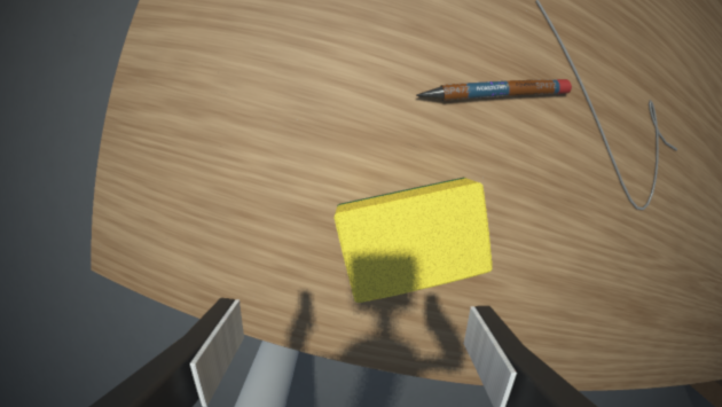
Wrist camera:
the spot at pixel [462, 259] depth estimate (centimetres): 23.7
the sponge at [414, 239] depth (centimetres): 23.3
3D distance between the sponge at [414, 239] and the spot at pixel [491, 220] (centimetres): 8.3
